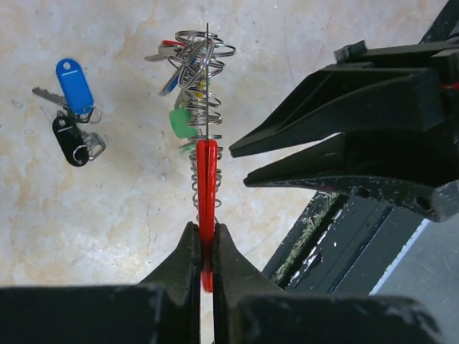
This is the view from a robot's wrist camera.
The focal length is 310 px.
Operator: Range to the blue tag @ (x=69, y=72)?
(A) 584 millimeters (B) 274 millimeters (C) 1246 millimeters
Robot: (B)
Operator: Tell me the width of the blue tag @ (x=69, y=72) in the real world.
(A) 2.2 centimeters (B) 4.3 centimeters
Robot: (A)
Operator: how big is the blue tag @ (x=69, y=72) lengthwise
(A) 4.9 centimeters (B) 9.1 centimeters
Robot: (A)
